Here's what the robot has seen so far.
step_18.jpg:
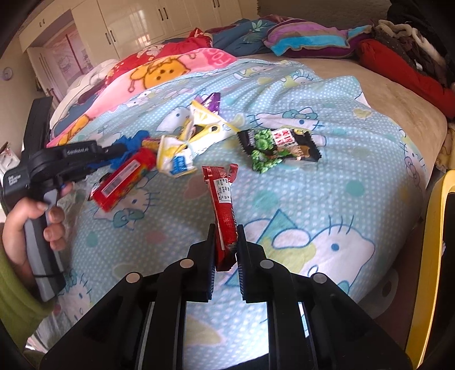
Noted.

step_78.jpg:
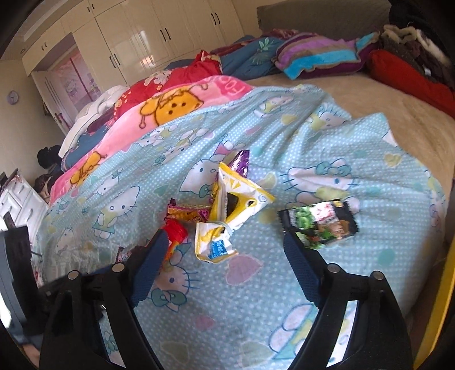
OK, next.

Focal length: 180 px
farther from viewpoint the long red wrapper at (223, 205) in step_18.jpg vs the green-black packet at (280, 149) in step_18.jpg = green-black packet
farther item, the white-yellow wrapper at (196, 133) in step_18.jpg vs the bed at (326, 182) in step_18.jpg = white-yellow wrapper
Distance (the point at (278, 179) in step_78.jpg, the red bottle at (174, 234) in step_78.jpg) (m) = 0.14
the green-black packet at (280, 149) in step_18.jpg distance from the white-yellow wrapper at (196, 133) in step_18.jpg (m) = 0.09
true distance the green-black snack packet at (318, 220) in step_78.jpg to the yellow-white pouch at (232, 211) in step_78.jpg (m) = 0.09
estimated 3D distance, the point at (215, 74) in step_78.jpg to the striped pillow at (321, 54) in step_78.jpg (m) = 0.41
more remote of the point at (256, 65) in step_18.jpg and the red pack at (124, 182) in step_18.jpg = point at (256, 65) in step_18.jpg
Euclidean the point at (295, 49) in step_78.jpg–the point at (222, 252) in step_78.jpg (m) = 0.67
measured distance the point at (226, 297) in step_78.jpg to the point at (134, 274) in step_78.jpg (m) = 0.11
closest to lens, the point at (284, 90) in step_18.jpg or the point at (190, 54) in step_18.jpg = point at (284, 90) in step_18.jpg
